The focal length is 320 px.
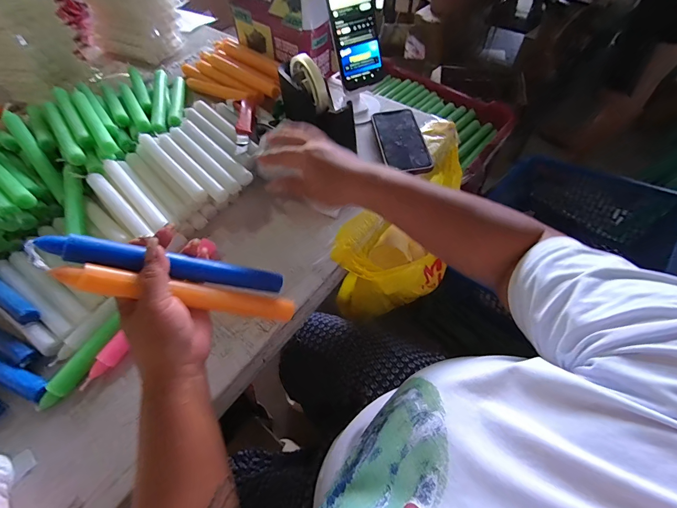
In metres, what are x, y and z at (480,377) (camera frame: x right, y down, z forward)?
(0.112, 0.096, 0.247)

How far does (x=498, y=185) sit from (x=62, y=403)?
133.8cm

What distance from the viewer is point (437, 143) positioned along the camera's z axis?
0.56 metres

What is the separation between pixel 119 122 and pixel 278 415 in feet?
3.04

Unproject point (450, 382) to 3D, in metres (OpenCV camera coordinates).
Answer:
(0.092, 0.106, 0.259)

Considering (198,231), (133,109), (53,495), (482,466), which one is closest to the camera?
(482,466)

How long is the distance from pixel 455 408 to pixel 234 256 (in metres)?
0.34

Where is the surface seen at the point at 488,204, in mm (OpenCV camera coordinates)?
(160, -52, 337)

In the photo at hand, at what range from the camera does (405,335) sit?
42.47 inches

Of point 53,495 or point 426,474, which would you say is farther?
point 53,495

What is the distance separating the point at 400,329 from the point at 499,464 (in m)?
0.91

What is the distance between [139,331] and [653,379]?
34.6 centimetres

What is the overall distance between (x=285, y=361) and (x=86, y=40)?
96.0 centimetres

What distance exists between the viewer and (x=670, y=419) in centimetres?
16.2

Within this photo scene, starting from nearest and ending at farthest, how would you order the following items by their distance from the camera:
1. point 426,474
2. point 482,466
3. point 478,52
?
1. point 482,466
2. point 426,474
3. point 478,52

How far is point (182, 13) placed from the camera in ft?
2.98

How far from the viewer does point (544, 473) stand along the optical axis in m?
0.18

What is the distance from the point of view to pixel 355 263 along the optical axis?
465 millimetres

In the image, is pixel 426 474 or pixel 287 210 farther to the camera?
pixel 287 210

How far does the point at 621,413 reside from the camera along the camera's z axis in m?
0.18

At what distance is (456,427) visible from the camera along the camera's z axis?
0.23 meters

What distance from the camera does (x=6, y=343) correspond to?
0.39 m

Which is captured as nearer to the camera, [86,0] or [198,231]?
[198,231]
